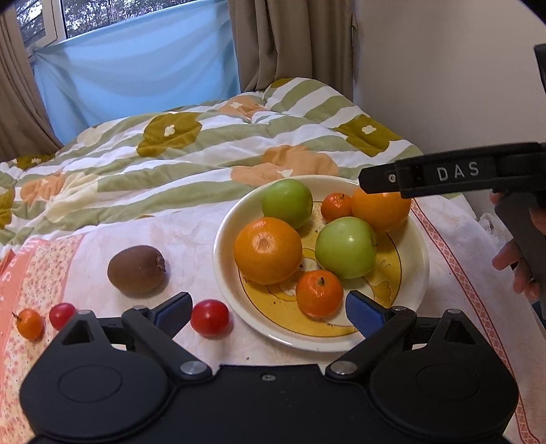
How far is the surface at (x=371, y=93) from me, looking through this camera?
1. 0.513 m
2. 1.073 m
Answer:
2. 1.073 m
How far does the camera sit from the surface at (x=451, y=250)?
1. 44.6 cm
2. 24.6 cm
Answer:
2. 24.6 cm
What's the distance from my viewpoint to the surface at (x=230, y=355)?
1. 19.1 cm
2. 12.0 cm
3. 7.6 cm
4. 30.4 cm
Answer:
1. 19.1 cm
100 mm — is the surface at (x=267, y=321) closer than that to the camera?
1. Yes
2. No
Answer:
2. No
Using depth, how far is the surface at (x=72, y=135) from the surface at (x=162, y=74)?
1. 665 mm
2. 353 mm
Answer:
1. 665 mm
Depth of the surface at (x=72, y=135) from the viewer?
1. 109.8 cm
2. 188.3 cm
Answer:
1. 109.8 cm
